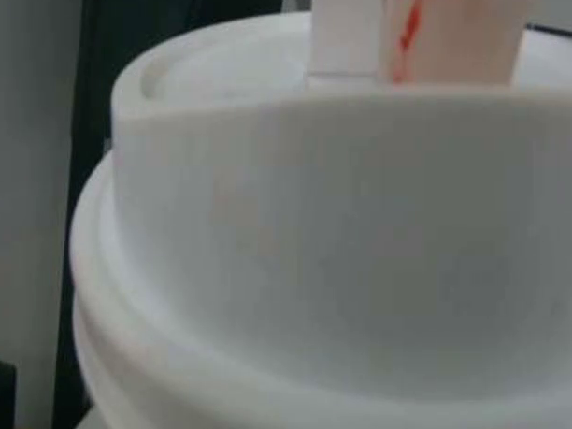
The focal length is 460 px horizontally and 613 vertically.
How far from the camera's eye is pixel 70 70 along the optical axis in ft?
2.926

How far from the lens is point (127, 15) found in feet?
2.294

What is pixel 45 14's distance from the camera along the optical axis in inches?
31.66

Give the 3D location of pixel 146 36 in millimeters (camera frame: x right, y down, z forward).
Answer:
(-232, -221, 758)

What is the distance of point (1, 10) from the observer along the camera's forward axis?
2.364 ft

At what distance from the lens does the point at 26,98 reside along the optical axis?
31.71 inches

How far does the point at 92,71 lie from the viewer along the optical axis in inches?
25.99

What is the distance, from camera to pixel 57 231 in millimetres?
947

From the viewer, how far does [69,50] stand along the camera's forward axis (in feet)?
2.880

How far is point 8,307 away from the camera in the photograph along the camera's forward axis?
854 millimetres
